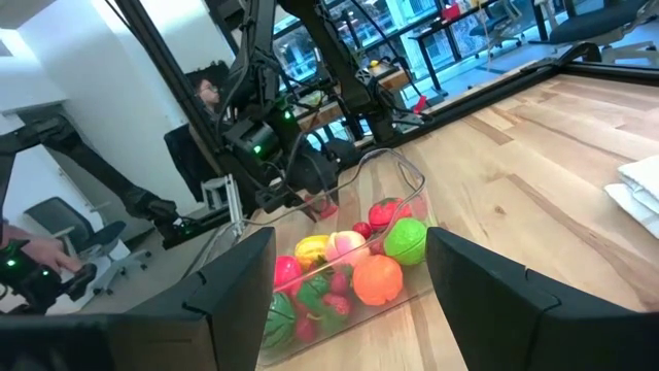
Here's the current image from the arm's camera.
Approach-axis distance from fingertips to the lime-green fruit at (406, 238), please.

roughly 17.1 cm

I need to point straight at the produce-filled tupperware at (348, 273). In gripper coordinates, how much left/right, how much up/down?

right by 0.8 cm, down by 12.9 cm

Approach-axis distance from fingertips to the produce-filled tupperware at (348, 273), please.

roughly 16.3 cm

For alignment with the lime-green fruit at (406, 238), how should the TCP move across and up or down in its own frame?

right by 6.0 cm, down by 9.7 cm

